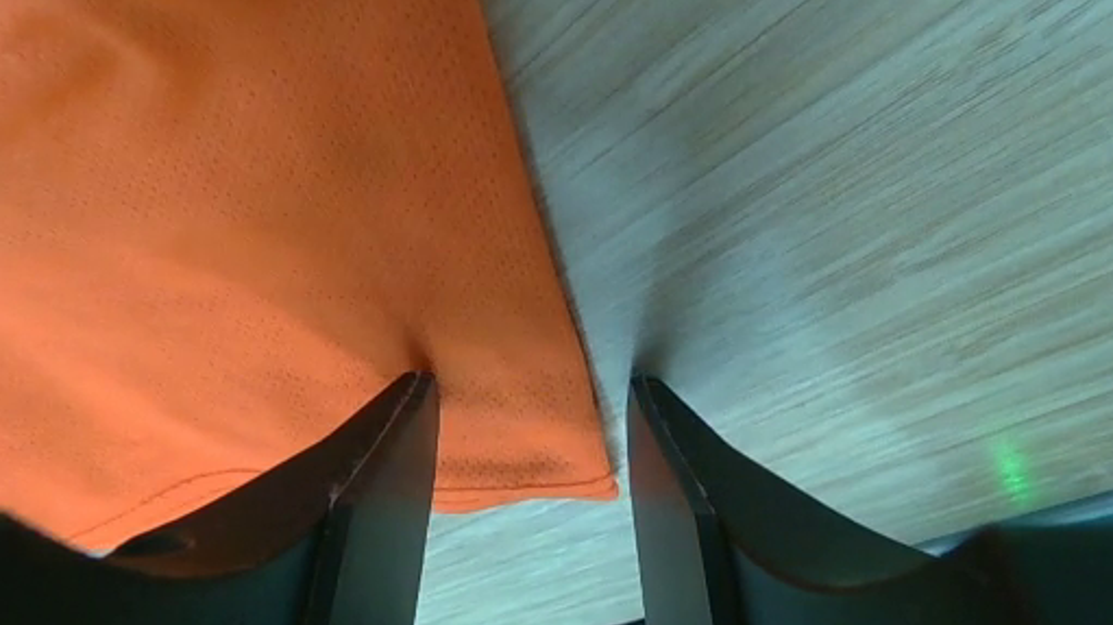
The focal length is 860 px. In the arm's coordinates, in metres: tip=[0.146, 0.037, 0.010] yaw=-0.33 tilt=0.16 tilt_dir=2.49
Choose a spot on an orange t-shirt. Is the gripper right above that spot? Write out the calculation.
Orange t-shirt: pixel (170, 157)
Where the gripper would land: (527, 389)
Offset right in the image ≈ -0.049 m
Offset up in the image ≈ 0.048 m
Image right, in the arm's axes = (cos(yaw), sin(yaw)) = (cos(-0.33), sin(-0.33)) = (0.946, -0.324)
Image up, in the arm's axes = (-sin(yaw), cos(yaw)) = (0.324, 0.946)
Move = offset right × image right + offset up × image up = -0.049 × (0.946, -0.324) + 0.048 × (0.324, 0.946) = (-0.031, 0.061) m
Target = tip + move = (0.146, 0.037) + (-0.031, 0.061) = (0.115, 0.098) m
Length of the move = √((-0.031)² + 0.061²) = 0.068 m
Lined up (within 0.02 m)? 0.068 ≥ 0.02, so no
